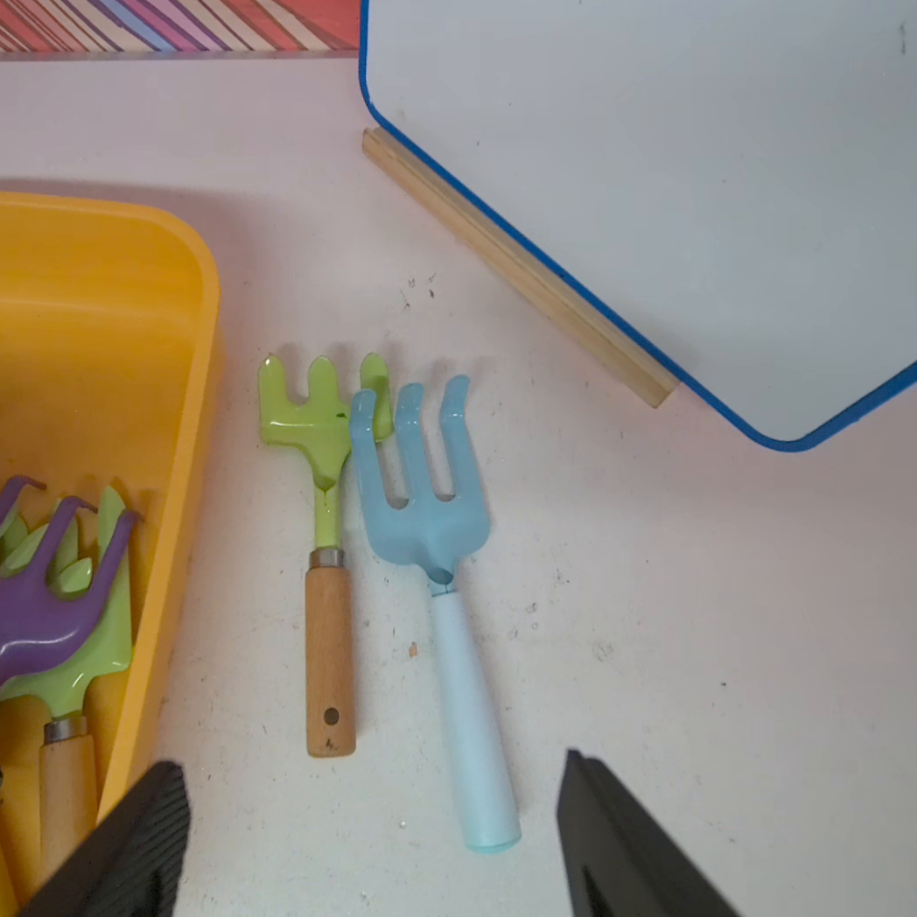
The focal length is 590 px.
how far is the smooth pale-blue handle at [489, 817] away from the gripper tips
(Unit: cm) Number only.
18.8

